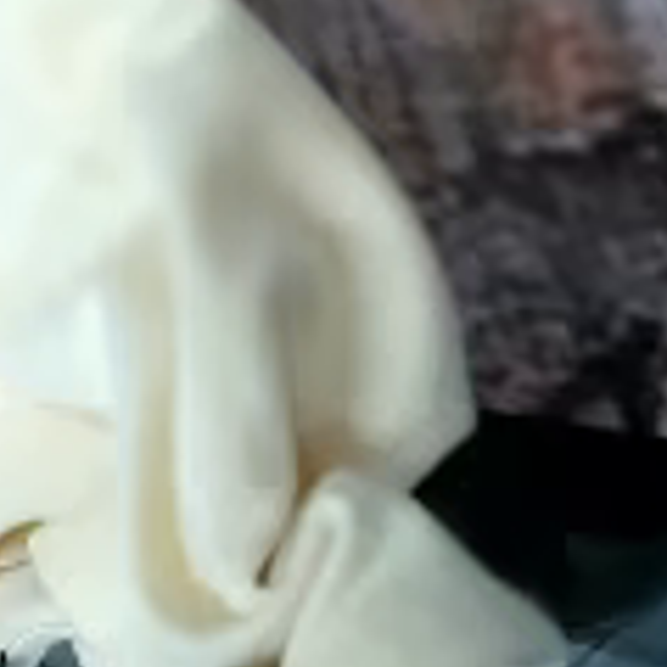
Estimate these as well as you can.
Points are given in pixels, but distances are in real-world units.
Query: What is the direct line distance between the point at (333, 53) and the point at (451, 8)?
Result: 2.4cm
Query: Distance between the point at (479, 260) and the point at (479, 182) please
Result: 1.2cm
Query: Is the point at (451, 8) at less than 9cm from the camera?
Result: No
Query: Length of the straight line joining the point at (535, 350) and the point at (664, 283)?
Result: 2.7cm
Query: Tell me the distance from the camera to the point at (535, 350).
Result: 18.5cm
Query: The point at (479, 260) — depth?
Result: 18.4cm
